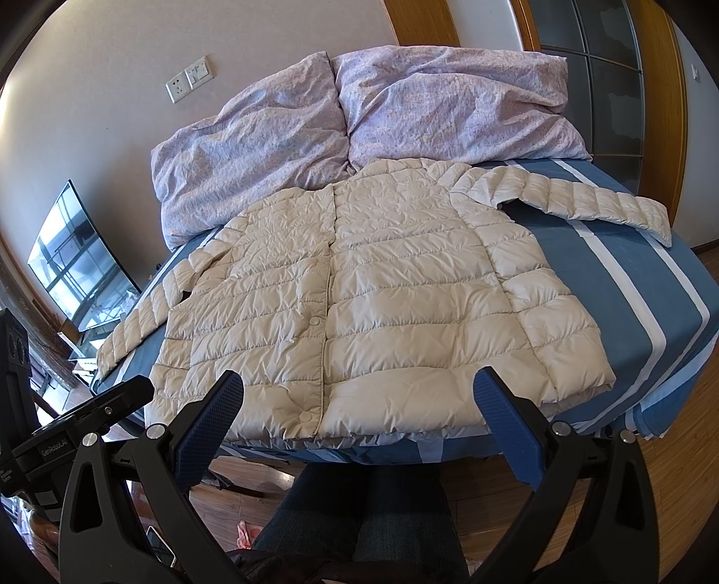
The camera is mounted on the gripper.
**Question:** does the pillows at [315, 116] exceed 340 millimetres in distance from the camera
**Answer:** Yes

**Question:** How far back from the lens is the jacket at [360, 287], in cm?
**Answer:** The depth is 29.1 centimetres.

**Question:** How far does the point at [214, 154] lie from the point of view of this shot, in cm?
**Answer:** It's 60.7 centimetres away.

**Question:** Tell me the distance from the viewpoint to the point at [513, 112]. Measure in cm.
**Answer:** Approximately 43.5 centimetres.

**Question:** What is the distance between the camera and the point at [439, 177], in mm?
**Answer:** Roughly 487 millimetres.

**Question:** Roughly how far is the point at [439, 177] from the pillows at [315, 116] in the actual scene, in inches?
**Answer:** Approximately 13.0 inches.

